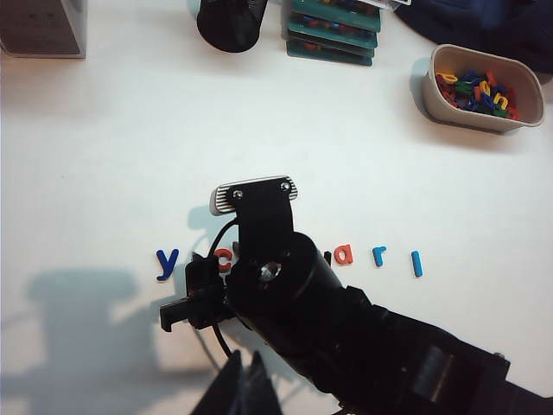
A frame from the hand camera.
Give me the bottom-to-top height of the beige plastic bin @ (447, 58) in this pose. approx. 4cm
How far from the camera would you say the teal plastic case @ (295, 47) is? approx. 55cm
